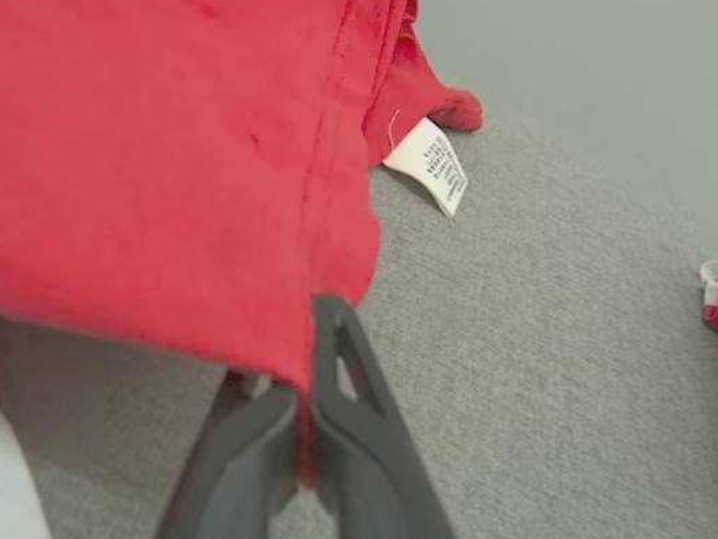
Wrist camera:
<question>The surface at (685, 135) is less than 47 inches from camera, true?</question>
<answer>yes</answer>
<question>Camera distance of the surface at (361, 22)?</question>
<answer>10.2 inches</answer>
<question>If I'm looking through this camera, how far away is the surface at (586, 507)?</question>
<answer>7.3 inches</answer>
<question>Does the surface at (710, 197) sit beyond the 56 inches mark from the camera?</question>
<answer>no</answer>
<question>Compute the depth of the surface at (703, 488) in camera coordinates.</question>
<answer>8.3 inches</answer>
